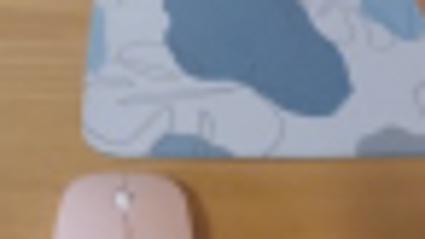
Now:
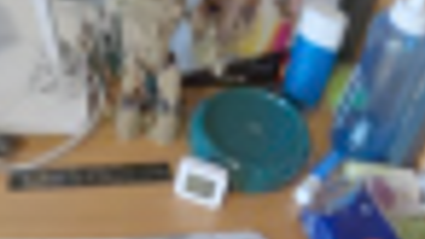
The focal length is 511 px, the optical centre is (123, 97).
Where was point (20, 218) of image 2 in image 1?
out of view
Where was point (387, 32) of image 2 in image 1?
out of view
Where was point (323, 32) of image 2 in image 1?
out of view
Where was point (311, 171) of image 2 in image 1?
out of view
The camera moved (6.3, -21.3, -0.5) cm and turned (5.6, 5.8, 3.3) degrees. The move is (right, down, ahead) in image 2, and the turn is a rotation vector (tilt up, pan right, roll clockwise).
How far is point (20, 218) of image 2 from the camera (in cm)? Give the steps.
In image 1: out of view, so can't triangulate
Depth by eye: about 44.7 cm
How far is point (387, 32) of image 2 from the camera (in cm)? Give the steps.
In image 1: out of view, so can't triangulate
Depth by eye: about 41.6 cm
